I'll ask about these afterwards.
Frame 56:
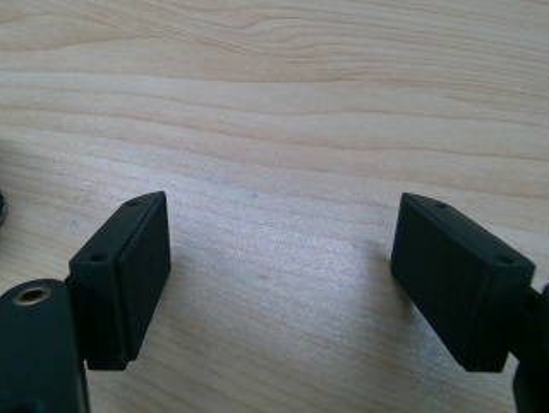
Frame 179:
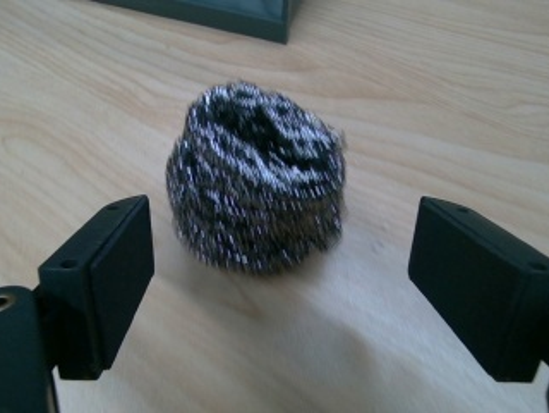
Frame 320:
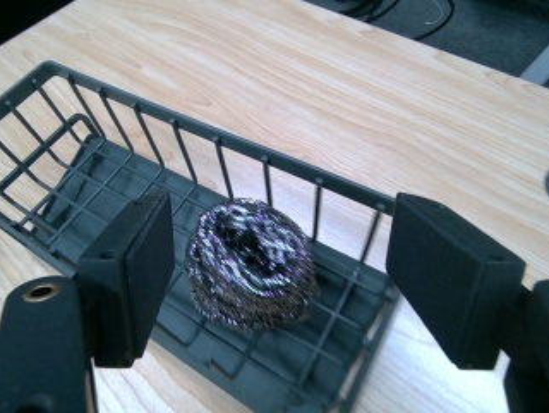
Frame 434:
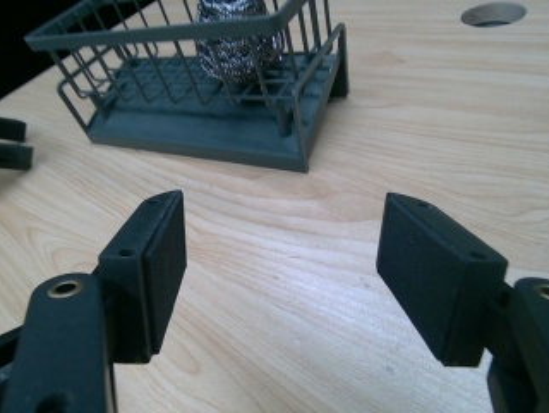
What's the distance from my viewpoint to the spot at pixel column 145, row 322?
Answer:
7.1 cm
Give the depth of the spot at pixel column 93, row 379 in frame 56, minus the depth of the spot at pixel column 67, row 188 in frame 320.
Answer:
-15.8 cm
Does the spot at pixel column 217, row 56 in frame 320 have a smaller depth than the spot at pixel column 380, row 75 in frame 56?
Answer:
nope
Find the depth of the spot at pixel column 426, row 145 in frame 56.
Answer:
13.2 cm
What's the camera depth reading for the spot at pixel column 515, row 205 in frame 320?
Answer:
25.9 cm
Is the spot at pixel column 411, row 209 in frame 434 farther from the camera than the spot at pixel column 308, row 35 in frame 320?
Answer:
nope
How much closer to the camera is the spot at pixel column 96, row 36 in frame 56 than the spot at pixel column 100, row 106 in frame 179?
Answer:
3.9 cm
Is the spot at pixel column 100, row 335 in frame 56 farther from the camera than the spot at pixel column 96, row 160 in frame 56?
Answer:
nope
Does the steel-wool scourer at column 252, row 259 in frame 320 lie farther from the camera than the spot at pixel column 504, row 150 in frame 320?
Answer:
nope
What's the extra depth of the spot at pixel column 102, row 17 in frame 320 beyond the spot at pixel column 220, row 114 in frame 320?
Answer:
9.5 cm
